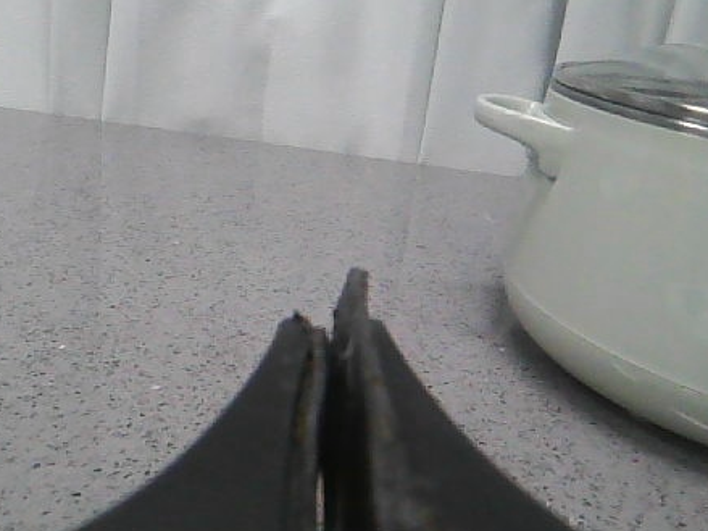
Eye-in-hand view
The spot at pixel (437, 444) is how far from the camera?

Maybe 7.9 cm.

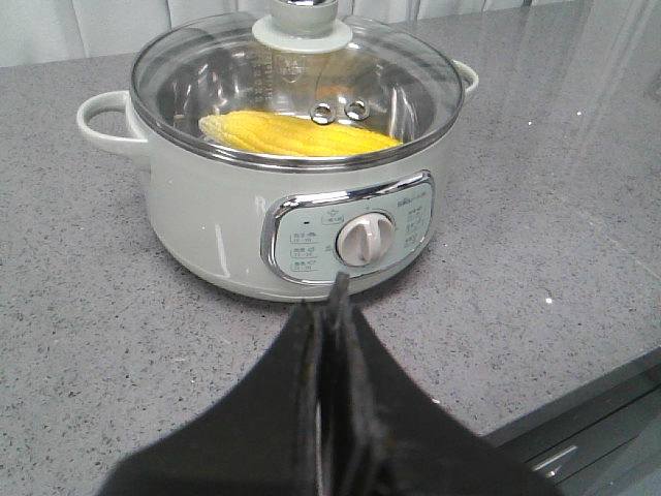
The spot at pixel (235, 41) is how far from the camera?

Maybe 43.7 cm.

